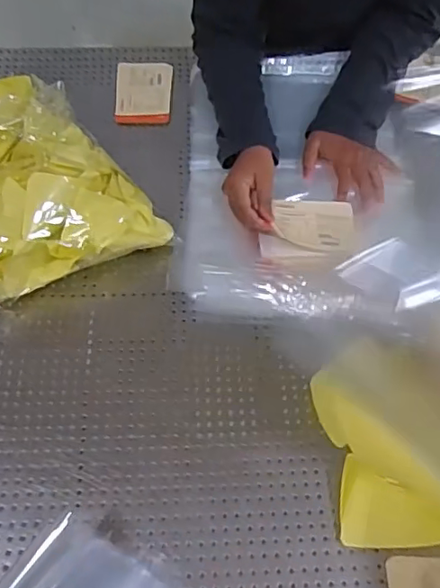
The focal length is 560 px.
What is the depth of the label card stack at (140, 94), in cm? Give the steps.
Edges: (143, 62), (143, 125)
True size ≈ 10.1 cm
Size in pixels = 125 − 62 = 63 px
Distance from the camera = focal length × true size / size in pixels = 560 × 10.1 / 63 = 89.8 cm
